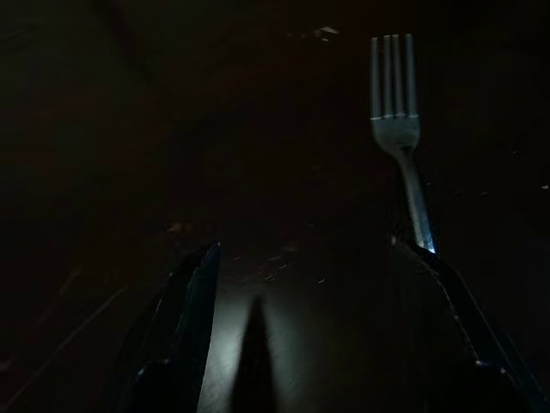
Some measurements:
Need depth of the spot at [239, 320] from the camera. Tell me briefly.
The depth of the spot at [239, 320] is 0.128m.
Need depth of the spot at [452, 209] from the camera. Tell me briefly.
The depth of the spot at [452, 209] is 0.137m.
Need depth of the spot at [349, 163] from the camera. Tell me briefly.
The depth of the spot at [349, 163] is 0.157m.
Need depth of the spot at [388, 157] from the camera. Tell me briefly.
The depth of the spot at [388, 157] is 0.154m.
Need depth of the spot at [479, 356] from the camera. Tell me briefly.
The depth of the spot at [479, 356] is 0.063m.
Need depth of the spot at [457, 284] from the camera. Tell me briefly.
The depth of the spot at [457, 284] is 0.077m.
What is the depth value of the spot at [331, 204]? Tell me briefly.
In this image, the depth of the spot at [331, 204] is roughly 0.148m.
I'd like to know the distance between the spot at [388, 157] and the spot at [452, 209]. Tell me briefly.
Measured in 3D, the distance from the spot at [388, 157] to the spot at [452, 209] is 0.035m.
